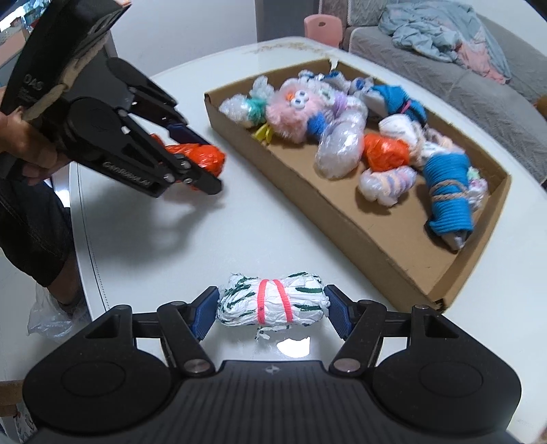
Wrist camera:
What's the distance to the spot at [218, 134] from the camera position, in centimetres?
26.0
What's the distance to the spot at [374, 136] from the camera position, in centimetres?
21.3
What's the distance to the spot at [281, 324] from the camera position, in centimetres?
11.9
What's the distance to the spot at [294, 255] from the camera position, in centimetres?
18.3
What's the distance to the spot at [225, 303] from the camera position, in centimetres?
11.9
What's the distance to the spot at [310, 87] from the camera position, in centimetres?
23.6
